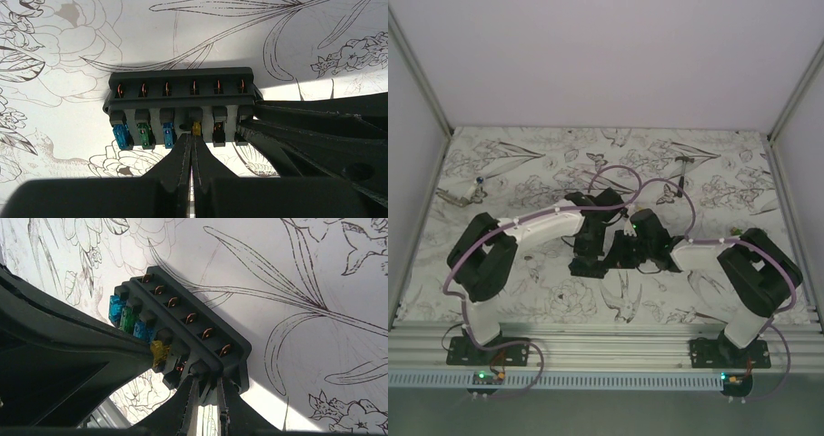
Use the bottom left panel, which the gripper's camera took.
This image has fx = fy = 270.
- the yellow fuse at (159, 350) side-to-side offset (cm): left: 2.4
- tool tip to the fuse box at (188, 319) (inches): 1.5
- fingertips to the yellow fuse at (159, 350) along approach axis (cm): 1.7
